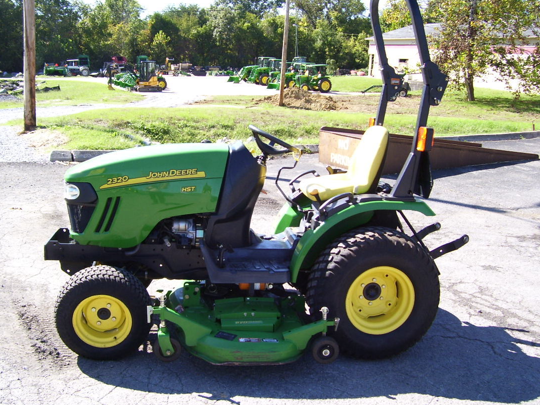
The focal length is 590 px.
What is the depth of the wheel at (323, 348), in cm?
349.3
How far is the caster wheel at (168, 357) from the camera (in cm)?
342.1
